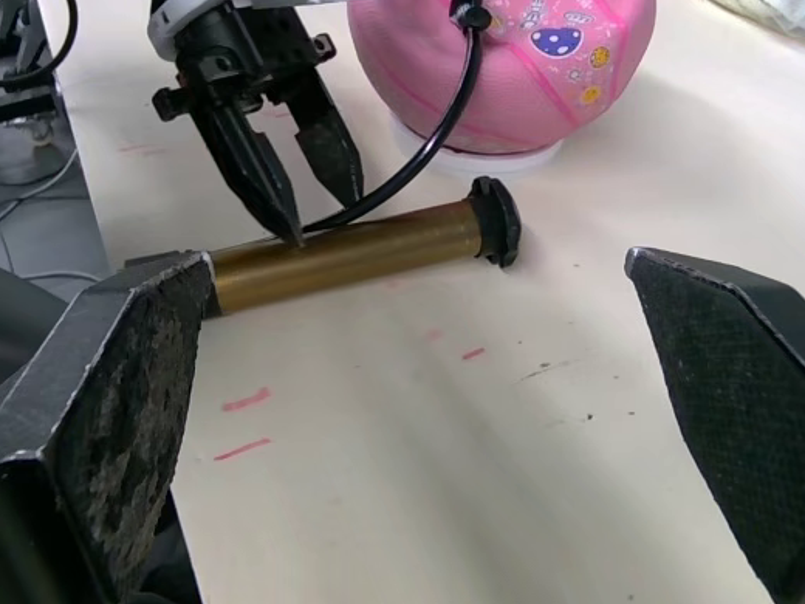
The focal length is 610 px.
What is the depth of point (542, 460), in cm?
22.4
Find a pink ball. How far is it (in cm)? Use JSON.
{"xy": [570, 2], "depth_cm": 28.9}
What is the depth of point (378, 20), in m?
0.321
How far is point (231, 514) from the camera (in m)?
0.206
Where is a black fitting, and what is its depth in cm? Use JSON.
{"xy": [491, 200], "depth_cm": 30.3}
